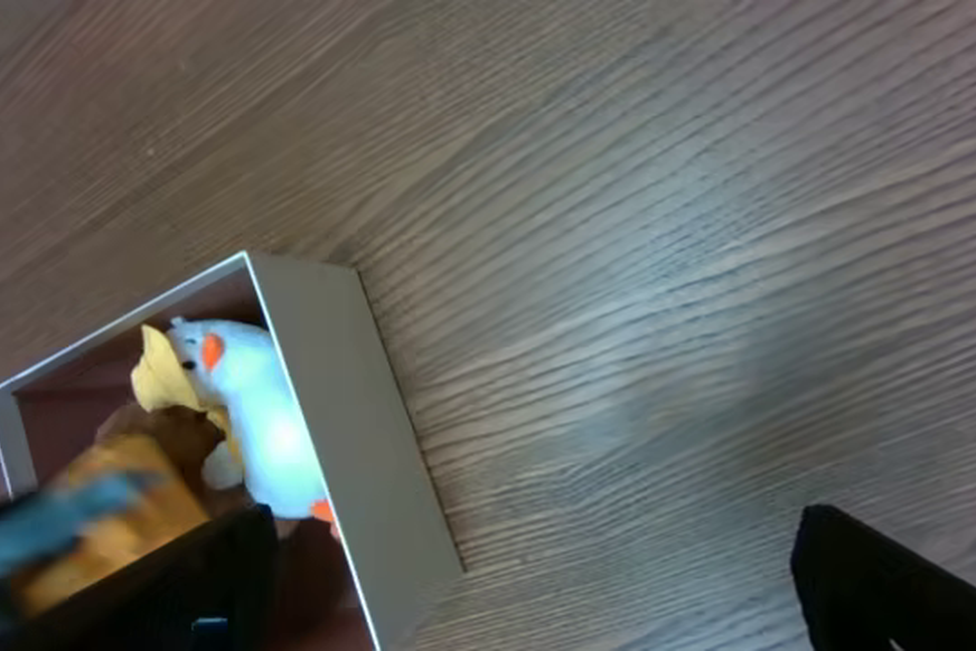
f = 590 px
Along the approach axis only, how far from the fingertips to the white duck plush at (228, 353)? Tell me briefly.
The white duck plush: 20.2 cm.
Camera view: the white duck plush left or right of the gripper? Tell me briefly.
Easy: left.
